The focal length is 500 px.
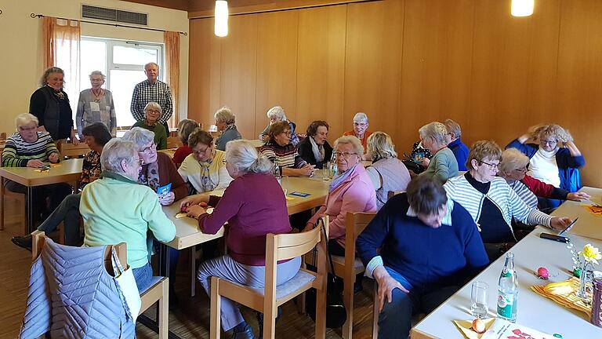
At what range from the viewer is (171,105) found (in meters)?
7.17

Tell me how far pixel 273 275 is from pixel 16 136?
325 centimetres

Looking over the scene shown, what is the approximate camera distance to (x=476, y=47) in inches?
228

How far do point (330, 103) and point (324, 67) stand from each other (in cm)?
53

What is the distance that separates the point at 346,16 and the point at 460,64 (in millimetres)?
1813

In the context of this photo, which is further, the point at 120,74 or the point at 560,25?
the point at 120,74

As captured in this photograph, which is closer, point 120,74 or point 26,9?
point 26,9

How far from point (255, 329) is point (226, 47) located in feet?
20.6

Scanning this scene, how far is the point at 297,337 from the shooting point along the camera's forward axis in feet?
9.72

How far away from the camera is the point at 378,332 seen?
2.52 metres

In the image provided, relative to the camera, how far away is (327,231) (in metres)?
2.62

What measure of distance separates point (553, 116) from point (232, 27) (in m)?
5.21

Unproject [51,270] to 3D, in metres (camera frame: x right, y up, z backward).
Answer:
(-1.02, -0.41, -2.02)

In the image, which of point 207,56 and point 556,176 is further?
point 207,56

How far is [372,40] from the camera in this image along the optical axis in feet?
21.8

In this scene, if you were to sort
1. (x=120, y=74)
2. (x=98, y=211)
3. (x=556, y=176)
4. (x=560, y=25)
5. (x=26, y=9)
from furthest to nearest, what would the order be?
1. (x=120, y=74)
2. (x=26, y=9)
3. (x=560, y=25)
4. (x=556, y=176)
5. (x=98, y=211)

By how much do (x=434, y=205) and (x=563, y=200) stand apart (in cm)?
219

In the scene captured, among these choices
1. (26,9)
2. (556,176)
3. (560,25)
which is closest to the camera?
(556,176)

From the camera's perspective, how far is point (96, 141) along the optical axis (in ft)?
11.7

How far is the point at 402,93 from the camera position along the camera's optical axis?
6449 mm

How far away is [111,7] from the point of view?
25.6 feet

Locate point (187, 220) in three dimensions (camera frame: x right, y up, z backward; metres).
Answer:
(-0.62, -0.28, -2.70)

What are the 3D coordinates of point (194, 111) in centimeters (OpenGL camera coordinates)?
(-195, 105, -905)
